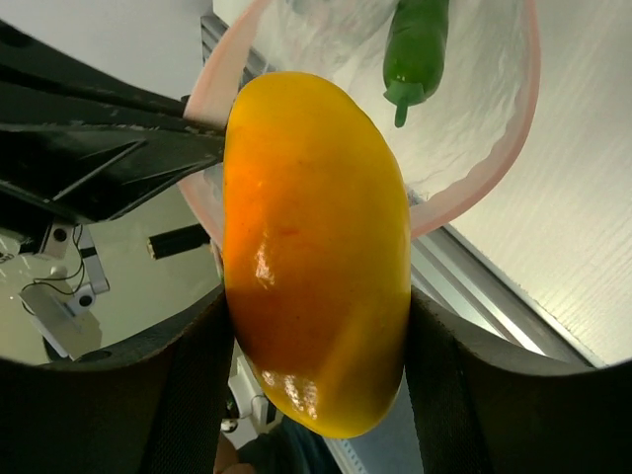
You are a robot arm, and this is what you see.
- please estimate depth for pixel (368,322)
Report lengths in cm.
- 11.7 cm
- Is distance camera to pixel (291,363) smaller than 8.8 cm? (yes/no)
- no
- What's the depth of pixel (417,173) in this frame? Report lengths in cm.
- 35.1 cm
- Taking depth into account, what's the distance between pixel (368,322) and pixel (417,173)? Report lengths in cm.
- 26.0 cm
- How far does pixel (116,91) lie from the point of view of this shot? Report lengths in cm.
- 14.6 cm
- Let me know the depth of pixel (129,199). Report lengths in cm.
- 17.8 cm
